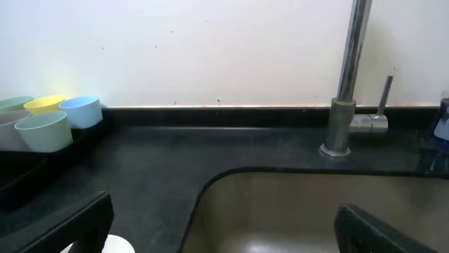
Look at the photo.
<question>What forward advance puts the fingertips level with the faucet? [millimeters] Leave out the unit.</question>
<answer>249</answer>
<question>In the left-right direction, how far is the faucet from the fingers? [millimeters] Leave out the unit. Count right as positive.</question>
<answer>185</answer>
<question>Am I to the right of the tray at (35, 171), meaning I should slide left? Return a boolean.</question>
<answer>true</answer>
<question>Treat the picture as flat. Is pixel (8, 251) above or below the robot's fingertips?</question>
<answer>below</answer>
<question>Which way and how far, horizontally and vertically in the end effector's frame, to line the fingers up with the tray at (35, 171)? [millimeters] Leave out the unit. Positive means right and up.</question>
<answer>(-283, -140)</answer>
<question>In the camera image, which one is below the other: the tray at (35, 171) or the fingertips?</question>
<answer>the fingertips</answer>
